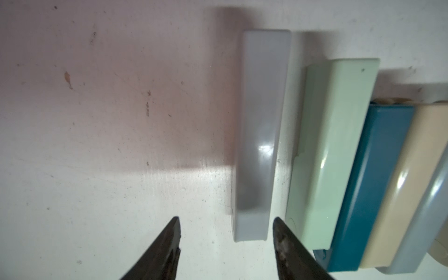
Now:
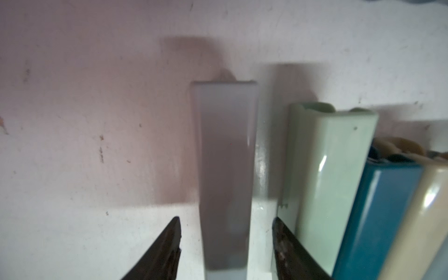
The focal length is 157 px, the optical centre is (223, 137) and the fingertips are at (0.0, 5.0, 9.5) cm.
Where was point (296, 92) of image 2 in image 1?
[311, 56]
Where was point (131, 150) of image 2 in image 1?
[172, 105]
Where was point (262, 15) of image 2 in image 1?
out of view
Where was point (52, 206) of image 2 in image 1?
[102, 156]
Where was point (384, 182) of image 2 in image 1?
[383, 123]
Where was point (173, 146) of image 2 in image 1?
[208, 103]
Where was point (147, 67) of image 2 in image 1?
[192, 32]
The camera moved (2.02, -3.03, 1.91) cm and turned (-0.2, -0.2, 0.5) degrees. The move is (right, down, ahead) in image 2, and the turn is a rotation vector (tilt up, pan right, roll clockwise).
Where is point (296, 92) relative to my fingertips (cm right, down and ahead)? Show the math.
In image 1: (311, 56)
Lens distortion: small, but non-square pixels can throw off triangulation
Depth by eye ≈ 9.1 cm
Right of the camera = (x - centre x) * depth / focal length = (296 - 223) * 9.1 / 157 = 4.2 cm
Down from the camera = (y - centre y) * depth / focal length = (92 - 137) * 9.1 / 157 = -2.6 cm
Offset = (right, down, depth) - fingertips = (4.2, -2.6, 9.1) - (0.0, 5.0, 9.5) = (4.2, -7.6, -0.4) cm
Between the fingers? no
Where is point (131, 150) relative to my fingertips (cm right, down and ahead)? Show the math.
In image 1: (172, 105)
Lens distortion: small
Corrected for the turn = (172, 105) rotated by (0.2, 0.2, -0.5) degrees = (172, 105)
Shift in y = 105 - 150 = -45 px
Pixels from centre = 105 - 137 = -32 px
Depth = (focal length * move down - pixels from centre * move ahead) / shift = (157 * (-3.03) - (-32) * 1.91) / (-45) = (-475.71 - (-61.12)) / (-45) = -414.59 / (-45) = 9.2 cm
Right of the camera = (x - centre x) * depth / focal length = (131 - 223) * 9.2 / 157 = -5.4 cm
Down from the camera = (y - centre y) * depth / focal length = (150 - 137) * 9.2 / 157 = 0.8 cm
Offset = (right, down, depth) - fingertips = (-5.4, 0.8, 9.2) - (0.0, 5.0, 9.5) = (-5.4, -4.2, -0.3) cm
Between the fingers? no
